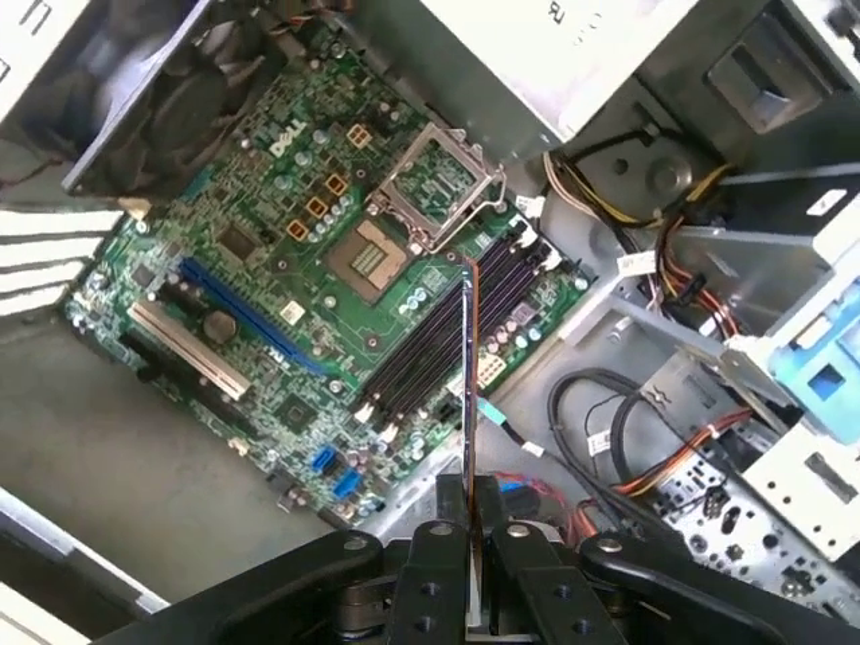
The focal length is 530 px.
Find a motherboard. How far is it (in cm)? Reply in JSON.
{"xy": [285, 298], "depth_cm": 34.0}
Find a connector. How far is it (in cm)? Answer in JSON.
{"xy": [144, 312], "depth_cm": 32.5}
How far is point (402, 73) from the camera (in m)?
0.308
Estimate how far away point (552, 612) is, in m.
0.082
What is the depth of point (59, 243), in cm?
28.6
